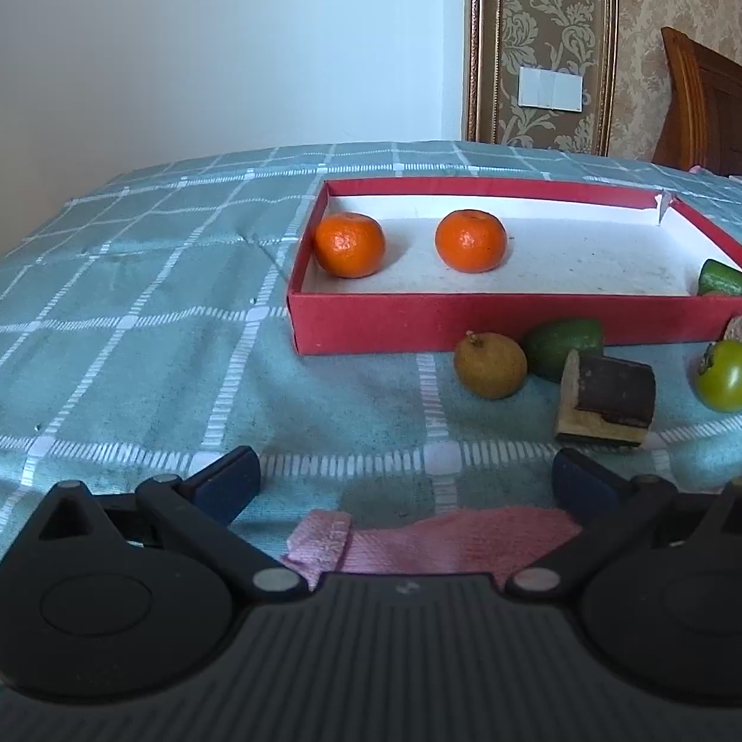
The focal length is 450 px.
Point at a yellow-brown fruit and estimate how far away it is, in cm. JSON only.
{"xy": [491, 365], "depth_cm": 17.6}
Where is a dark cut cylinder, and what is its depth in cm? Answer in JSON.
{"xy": [607, 399], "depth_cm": 14.8}
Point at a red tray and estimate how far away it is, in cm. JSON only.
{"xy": [538, 324], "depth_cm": 20.0}
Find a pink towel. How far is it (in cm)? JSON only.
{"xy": [454, 539], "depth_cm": 11.7}
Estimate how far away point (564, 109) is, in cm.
86.1
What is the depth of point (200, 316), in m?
0.238
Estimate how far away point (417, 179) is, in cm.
34.3
